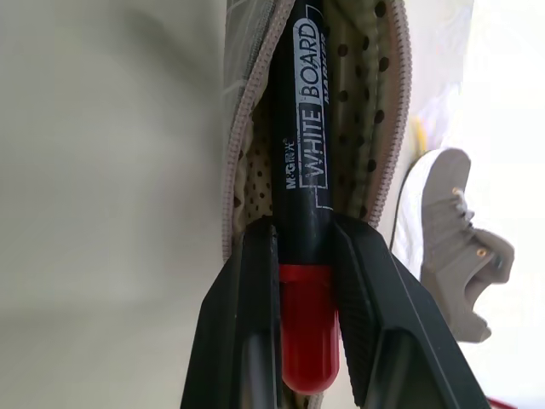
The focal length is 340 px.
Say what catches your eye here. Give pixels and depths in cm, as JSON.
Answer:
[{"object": "red marker", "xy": [302, 169], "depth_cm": 9.0}]

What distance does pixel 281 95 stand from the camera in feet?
0.307

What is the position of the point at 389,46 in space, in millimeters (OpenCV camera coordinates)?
(33, -43, 91)

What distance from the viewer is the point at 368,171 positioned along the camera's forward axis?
102 mm

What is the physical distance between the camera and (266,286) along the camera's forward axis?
0.064m

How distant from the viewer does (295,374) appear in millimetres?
87

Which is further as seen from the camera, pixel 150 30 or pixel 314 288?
pixel 150 30

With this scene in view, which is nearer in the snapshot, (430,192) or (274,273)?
(274,273)

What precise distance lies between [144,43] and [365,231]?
0.123m

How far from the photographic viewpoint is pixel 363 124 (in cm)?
10.3

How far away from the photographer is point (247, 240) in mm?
83

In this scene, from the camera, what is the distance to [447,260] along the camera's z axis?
377 millimetres

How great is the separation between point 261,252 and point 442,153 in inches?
17.12

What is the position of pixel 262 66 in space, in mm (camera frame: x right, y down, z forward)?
(-1, -35, 86)

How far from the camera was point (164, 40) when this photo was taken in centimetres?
14.9

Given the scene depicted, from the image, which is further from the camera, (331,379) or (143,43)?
(143,43)

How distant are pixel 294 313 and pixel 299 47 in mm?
72

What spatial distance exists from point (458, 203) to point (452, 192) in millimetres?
16
